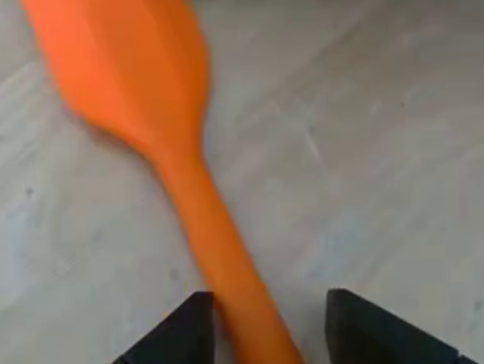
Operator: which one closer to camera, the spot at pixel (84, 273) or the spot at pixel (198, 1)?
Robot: spot at pixel (84, 273)
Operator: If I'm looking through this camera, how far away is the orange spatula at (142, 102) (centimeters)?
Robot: 12.0
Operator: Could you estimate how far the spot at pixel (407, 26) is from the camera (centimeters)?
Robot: 13.8
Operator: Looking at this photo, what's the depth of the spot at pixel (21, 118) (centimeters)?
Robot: 12.1
